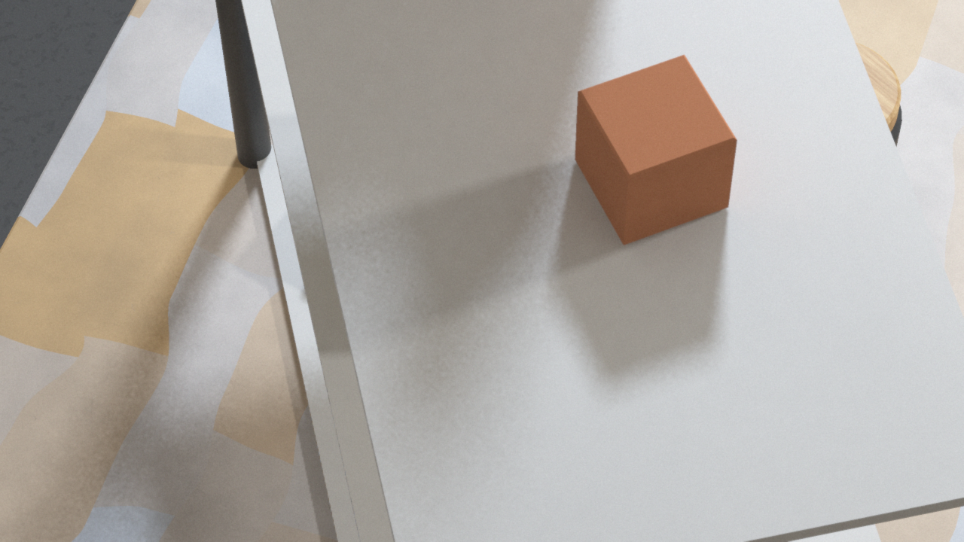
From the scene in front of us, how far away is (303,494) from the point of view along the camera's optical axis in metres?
1.23

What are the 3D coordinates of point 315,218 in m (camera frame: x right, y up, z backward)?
(-0.072, 0.023, -1.090)

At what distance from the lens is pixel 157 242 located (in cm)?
131.5

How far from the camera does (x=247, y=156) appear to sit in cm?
133.4

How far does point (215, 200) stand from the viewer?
1.33 meters

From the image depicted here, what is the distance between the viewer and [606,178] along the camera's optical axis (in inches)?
33.35

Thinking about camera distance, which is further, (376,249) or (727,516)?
(376,249)

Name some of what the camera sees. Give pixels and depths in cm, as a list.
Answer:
- cube (654, 149): 82.9 cm

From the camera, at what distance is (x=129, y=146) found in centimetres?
135.1

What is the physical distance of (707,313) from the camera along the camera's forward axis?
33.10 inches

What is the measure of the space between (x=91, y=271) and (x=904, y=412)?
23.46 inches

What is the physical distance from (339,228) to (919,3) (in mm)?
633

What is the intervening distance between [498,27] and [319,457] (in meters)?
0.39

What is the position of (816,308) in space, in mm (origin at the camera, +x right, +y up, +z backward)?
(112, -13, -842)

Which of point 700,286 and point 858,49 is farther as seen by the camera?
point 858,49

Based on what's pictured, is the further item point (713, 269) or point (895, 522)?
point (895, 522)

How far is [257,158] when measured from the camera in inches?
52.56

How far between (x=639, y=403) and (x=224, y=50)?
0.50m
